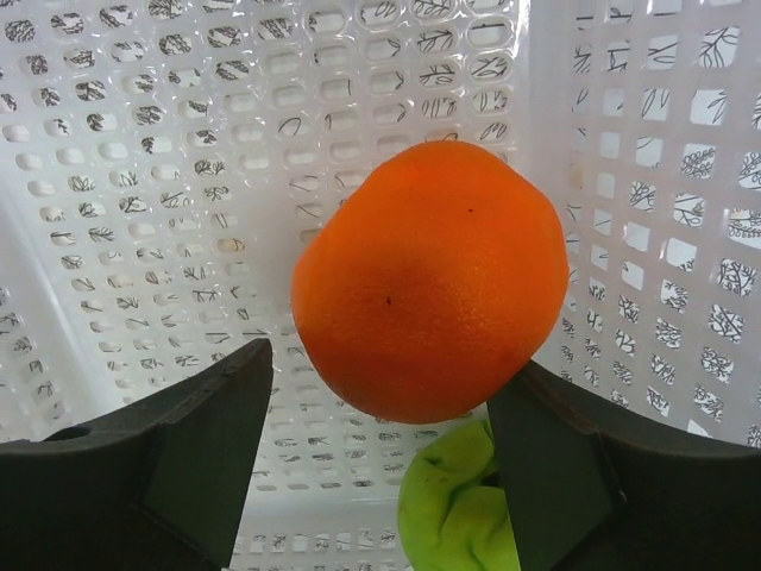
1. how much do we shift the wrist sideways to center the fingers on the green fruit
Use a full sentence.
The horizontal offset in the image from the tool tip to the green fruit is 2.5 cm right.
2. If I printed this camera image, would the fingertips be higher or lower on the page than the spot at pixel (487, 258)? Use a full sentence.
In the camera image, the fingertips appear lower than the spot at pixel (487, 258).
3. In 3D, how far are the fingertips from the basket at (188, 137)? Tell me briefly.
Distance from the fingertips to the basket: 9.5 cm.
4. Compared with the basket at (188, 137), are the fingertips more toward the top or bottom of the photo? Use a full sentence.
The fingertips are closer to the bottom edge than the basket at (188, 137).
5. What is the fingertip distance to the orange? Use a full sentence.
The Euclidean distance from the gripper fingertips to the orange is 5.7 cm.
